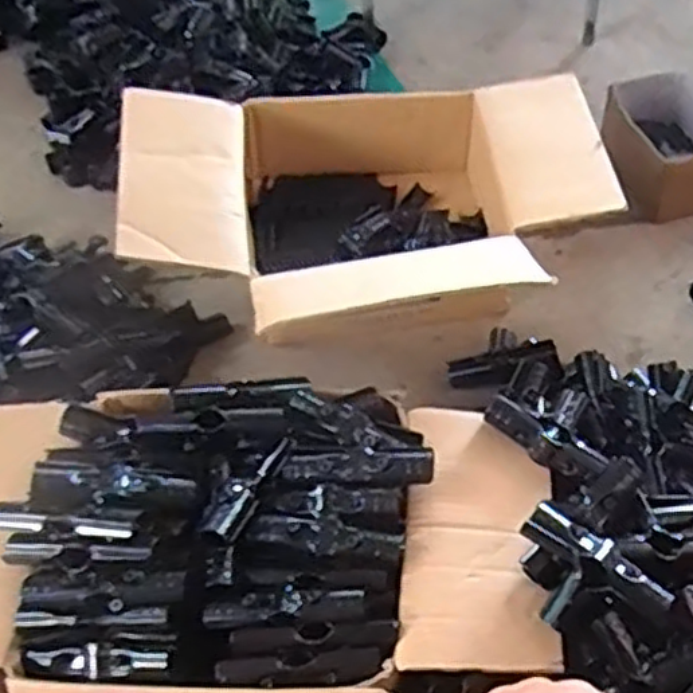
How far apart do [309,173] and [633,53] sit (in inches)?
28.14

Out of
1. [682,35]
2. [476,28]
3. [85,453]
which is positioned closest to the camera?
[85,453]

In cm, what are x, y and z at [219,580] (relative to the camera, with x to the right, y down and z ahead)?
(-10.5, 19.6, 72.4)

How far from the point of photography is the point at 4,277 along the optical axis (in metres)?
1.147

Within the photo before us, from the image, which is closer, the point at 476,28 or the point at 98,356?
the point at 98,356

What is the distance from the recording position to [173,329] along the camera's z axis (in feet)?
3.516

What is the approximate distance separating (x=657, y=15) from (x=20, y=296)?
4.025ft

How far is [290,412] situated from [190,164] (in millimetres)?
339

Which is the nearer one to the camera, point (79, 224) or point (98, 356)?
point (98, 356)

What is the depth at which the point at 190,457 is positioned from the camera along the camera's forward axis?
79.8 cm

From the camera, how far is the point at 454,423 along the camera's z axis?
823 millimetres

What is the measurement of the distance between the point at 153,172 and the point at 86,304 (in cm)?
19.6

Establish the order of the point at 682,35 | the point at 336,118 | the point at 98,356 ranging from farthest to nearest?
1. the point at 682,35
2. the point at 336,118
3. the point at 98,356

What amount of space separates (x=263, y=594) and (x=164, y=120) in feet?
2.013

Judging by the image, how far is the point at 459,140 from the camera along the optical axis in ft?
4.010

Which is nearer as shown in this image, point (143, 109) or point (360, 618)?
point (360, 618)

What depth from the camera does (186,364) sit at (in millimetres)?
1076

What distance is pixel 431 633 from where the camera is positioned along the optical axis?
0.695 metres

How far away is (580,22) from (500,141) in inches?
20.16

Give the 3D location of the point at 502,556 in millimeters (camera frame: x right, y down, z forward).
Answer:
(136, 183, 730)

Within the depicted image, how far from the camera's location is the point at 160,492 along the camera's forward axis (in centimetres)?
74.6

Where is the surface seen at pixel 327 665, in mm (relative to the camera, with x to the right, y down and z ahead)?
(-16, 257, 683)

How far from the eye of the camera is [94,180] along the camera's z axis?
1313 mm
